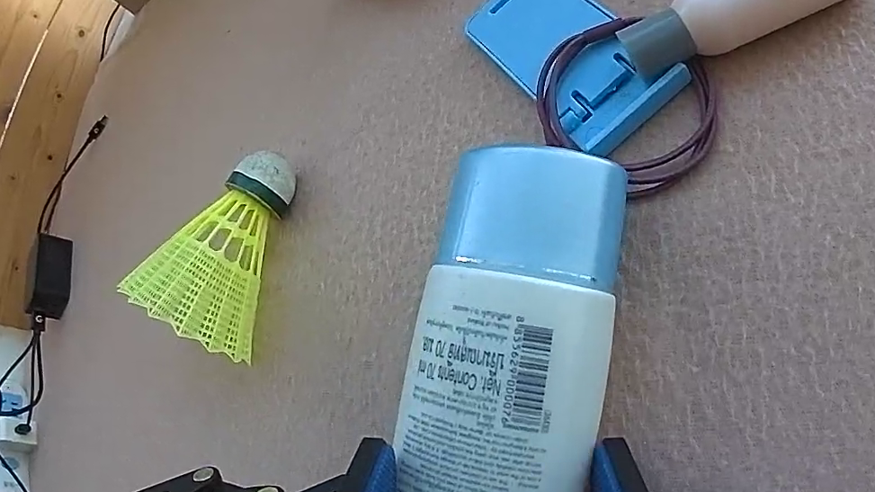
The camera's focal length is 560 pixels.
How wide does the blue cap seen at <524, 210> measure, in inches?
Answer:
1.6 in.
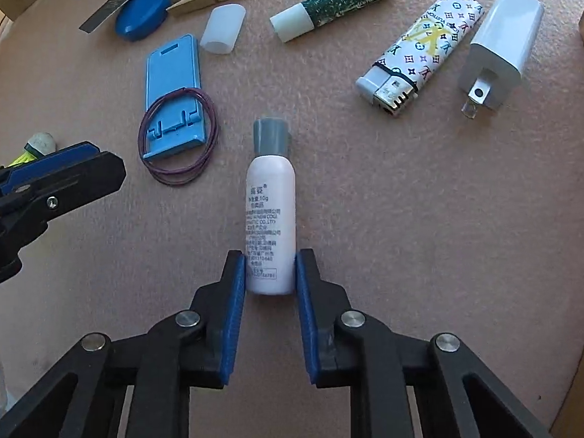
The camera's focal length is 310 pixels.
How wide does the grey cap seen at <272, 137> measure, in inches?
Answer:
0.6 in.
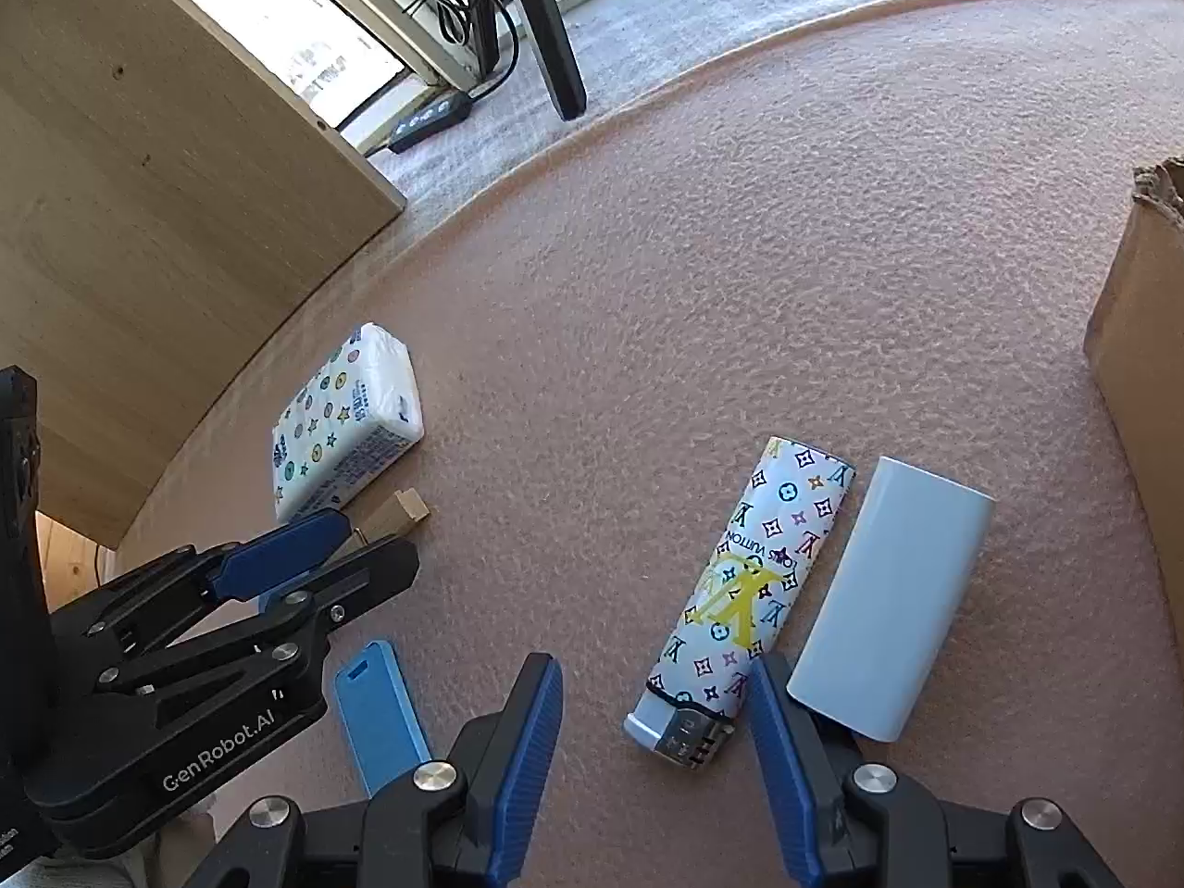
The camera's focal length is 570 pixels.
How wide does the patterned lighter measure, in inches?
Answer:
0.9 in.
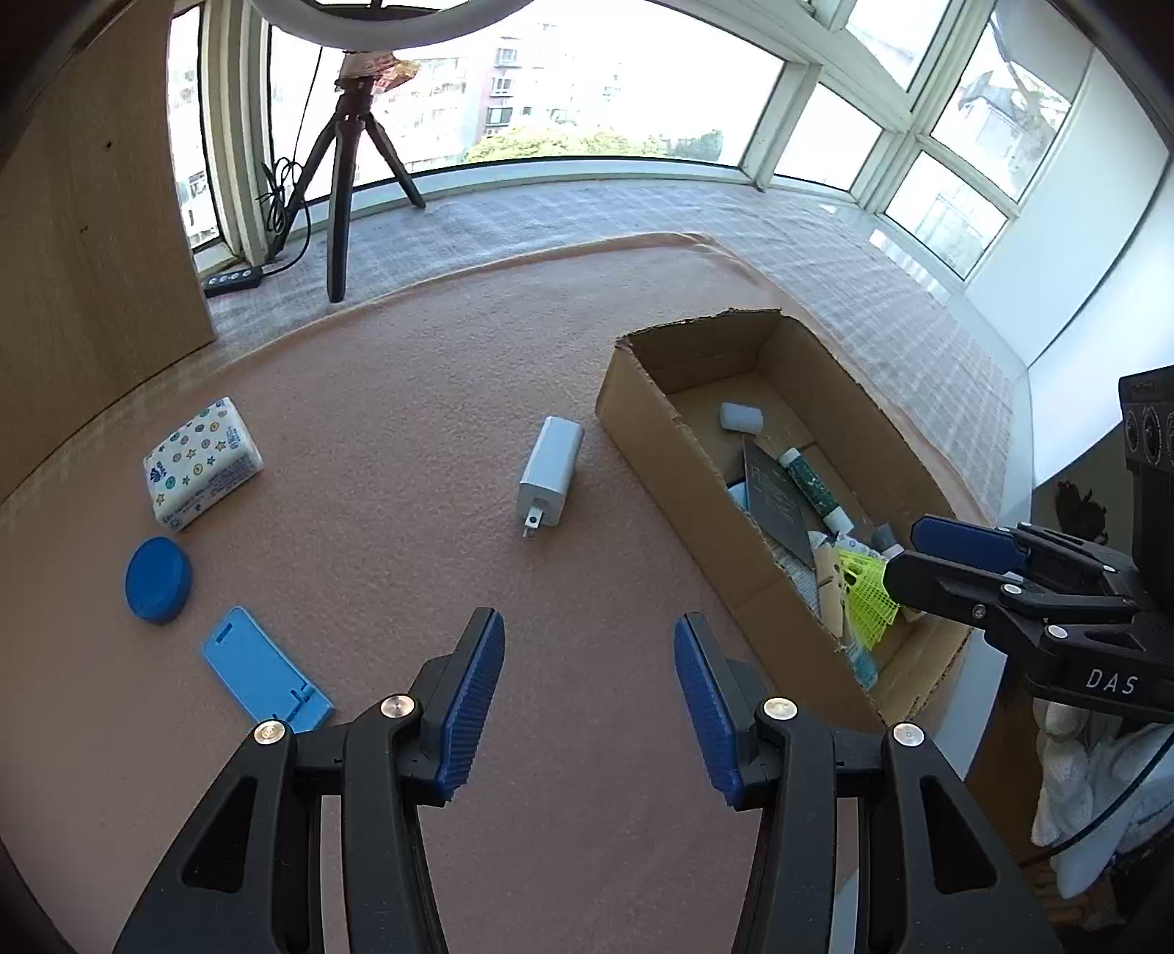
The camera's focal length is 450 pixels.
How wide does the white charger plug measure, in inches?
Answer:
0.9 in.
